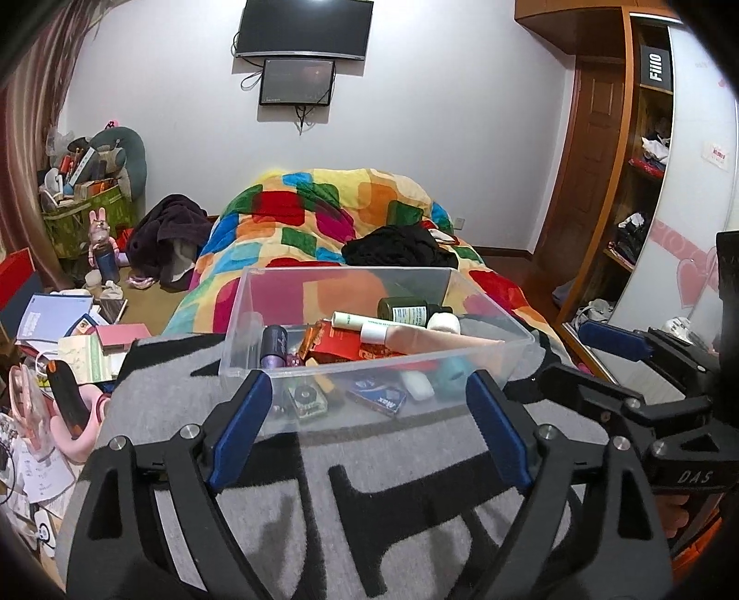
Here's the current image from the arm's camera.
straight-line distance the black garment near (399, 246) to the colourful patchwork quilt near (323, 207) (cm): 27.2
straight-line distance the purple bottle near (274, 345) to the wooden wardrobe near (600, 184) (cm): 230.4
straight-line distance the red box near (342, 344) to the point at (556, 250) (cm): 239.5
